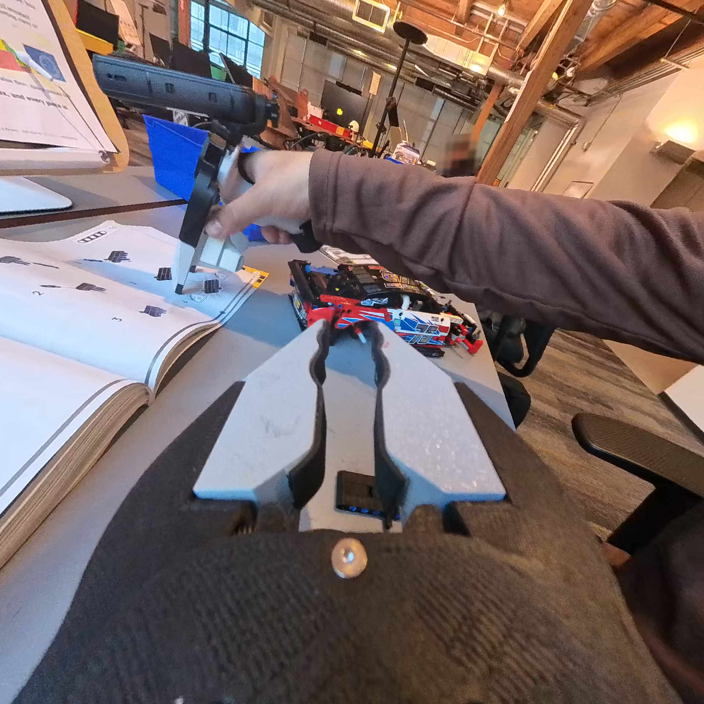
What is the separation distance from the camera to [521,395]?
0.91 meters

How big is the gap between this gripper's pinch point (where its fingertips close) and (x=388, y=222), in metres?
0.16

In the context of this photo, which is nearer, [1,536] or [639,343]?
[1,536]

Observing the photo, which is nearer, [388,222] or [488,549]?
[488,549]

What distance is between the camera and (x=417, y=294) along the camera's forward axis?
363 mm

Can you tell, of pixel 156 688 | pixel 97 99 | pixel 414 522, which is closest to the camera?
pixel 156 688

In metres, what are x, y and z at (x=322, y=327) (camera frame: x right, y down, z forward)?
(-0.012, -0.010, 0.125)

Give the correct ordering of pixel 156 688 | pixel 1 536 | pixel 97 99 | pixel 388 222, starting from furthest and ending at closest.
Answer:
pixel 97 99 → pixel 388 222 → pixel 1 536 → pixel 156 688

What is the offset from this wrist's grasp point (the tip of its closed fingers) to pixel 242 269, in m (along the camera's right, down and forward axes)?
(-0.149, -0.098, 0.253)

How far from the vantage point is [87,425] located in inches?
5.81

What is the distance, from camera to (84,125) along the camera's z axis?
344 millimetres

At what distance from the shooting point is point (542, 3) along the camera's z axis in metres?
4.28

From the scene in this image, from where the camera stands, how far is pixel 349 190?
0.26 m

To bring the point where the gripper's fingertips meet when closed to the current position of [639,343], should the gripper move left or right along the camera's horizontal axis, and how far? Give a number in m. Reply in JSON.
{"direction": "right", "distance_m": 0.274}

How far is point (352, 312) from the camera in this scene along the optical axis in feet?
1.05

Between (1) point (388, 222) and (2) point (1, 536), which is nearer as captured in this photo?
(2) point (1, 536)

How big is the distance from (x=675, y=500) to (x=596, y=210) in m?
0.38

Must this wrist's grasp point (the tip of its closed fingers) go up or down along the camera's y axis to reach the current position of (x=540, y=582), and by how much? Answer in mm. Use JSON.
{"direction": "down", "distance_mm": 52}

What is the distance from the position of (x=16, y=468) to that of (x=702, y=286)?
0.44 metres

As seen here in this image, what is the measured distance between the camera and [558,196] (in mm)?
265

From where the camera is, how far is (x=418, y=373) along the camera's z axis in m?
0.10

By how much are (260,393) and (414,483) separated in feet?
0.17

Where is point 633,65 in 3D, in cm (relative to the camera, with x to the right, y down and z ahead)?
(400.7, -408.5, 420.6)

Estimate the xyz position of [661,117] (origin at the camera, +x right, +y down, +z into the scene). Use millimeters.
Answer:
(4176, -3162, 3983)

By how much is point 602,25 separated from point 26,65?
22.814 feet

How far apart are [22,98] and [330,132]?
5.21m

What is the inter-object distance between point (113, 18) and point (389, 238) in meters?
4.84
